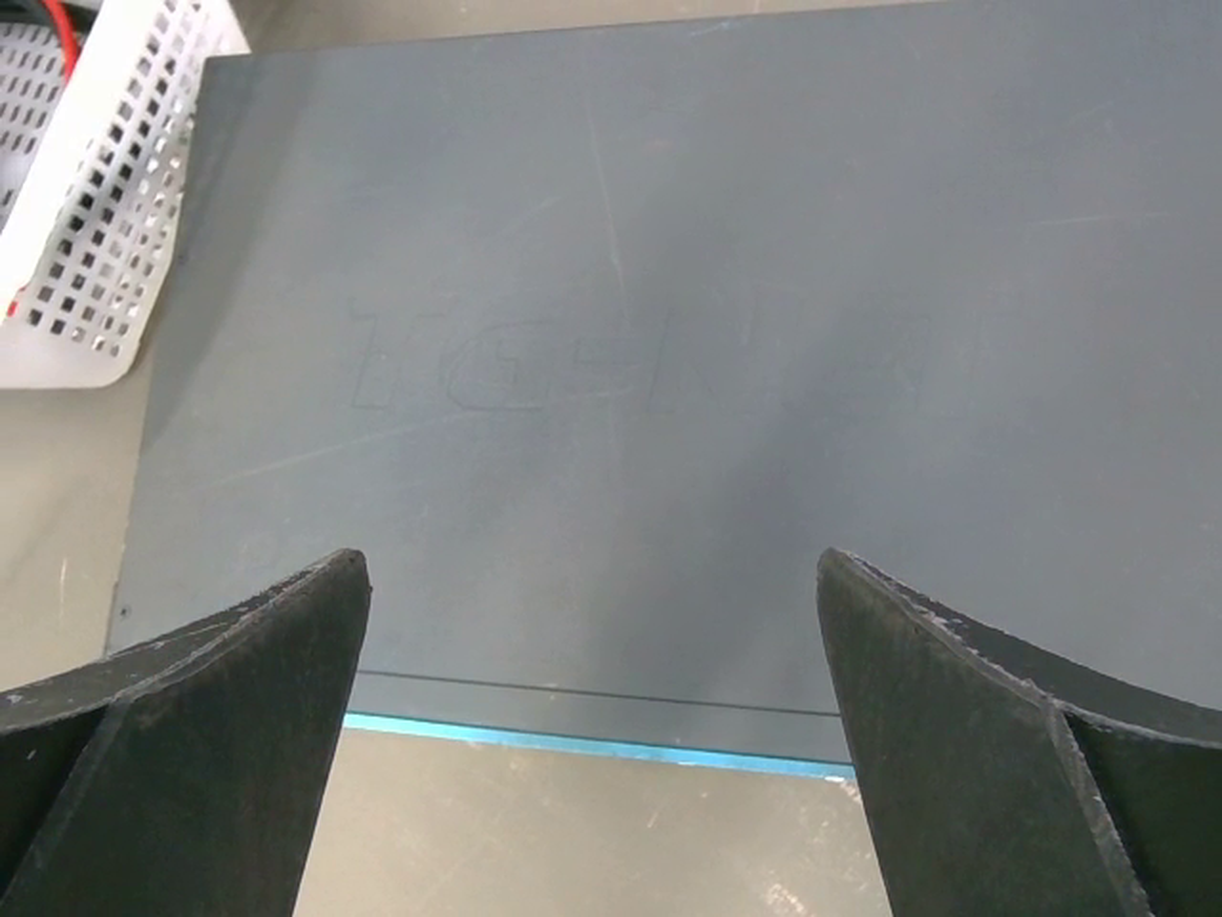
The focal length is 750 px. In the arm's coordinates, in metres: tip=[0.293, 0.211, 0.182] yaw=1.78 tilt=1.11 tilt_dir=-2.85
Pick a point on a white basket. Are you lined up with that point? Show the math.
White basket: at (86, 237)
Spot straight below the gripper: (655, 598)
Gap right in the image ~ -0.229 m
Gap up in the image ~ 0.145 m
Image right, in the arm's axes = (cos(yaw), sin(yaw)) = (cos(1.78), sin(1.78)) = (-0.208, 0.978)
Image up, in the arm's axes = (-sin(yaw), cos(yaw)) = (-0.978, -0.208)
Move = gap right * image right + gap up * image up = -0.229 * (-0.208, 0.978) + 0.145 * (-0.978, -0.208) = (-0.094, -0.254) m
Goal = tip + move = (0.293, 0.211) + (-0.094, -0.254) = (0.199, -0.043) m
Length of the move = sqrt((-0.094)**2 + (-0.254)**2) = 0.271 m
Lined up (within 0.02 m)? 0.271 >= 0.02, so no
